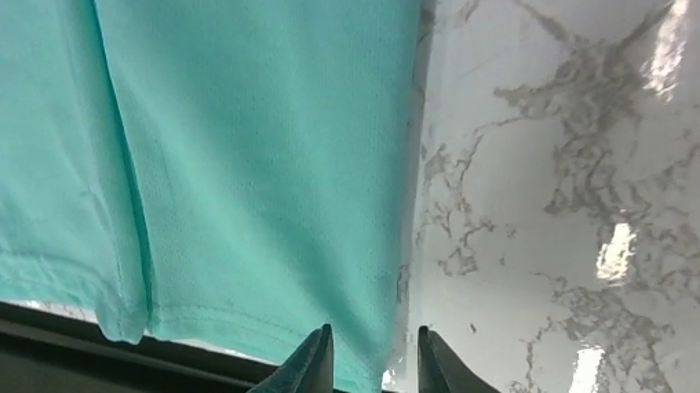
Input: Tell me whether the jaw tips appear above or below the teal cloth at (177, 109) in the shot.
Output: Below
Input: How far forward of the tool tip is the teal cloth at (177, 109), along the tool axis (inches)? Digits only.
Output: 2.7
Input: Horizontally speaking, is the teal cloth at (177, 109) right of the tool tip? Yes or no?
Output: No
